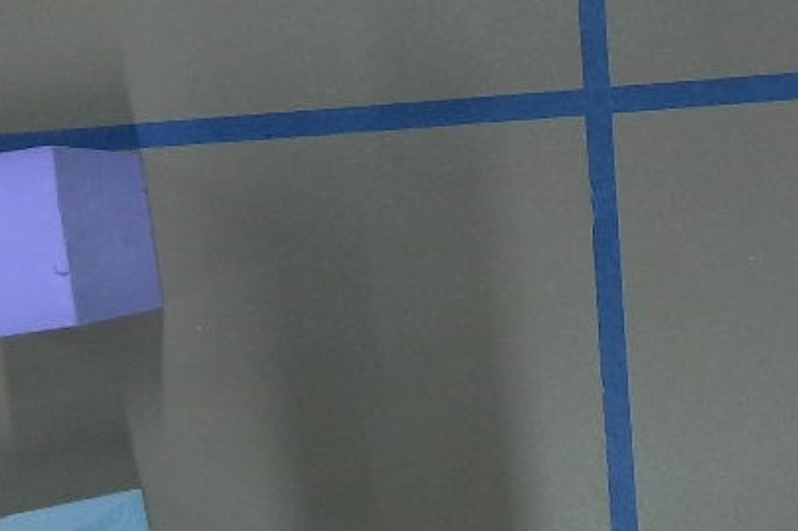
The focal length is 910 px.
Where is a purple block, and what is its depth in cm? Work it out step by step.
Pixel: (16, 241)
Endpoints: (8, 152), (34, 330)
Apparent size = √((34 - 8)² + (330 - 152)²) = 180 px
Actual size ≈ 6.0 cm
Distance = focal length · actual size / apparent size = 910 · 6.0 / 180 = 30.3 cm
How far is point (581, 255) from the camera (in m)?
0.350
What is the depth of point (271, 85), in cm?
35.7
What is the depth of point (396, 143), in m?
0.354
